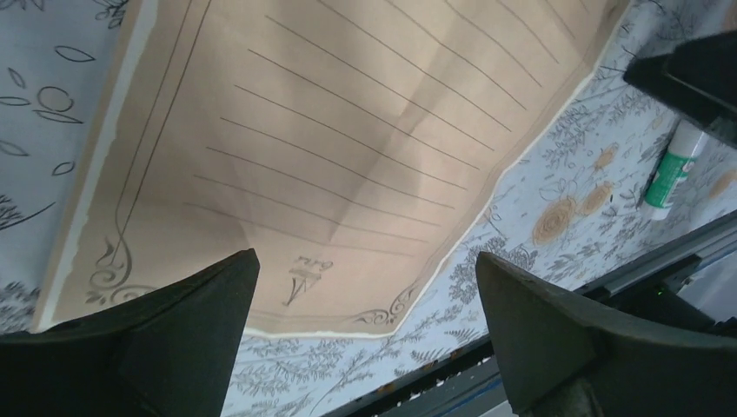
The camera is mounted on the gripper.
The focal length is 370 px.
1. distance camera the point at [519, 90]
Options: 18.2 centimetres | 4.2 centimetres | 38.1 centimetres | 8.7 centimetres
18.2 centimetres
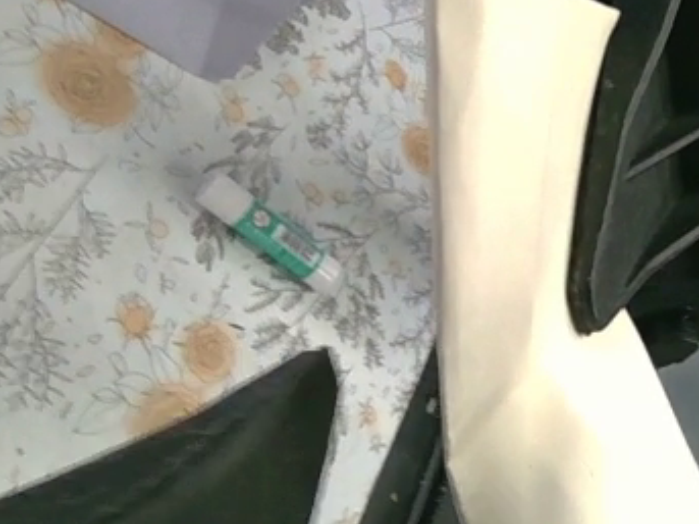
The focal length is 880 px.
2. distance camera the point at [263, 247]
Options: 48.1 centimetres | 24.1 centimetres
48.1 centimetres
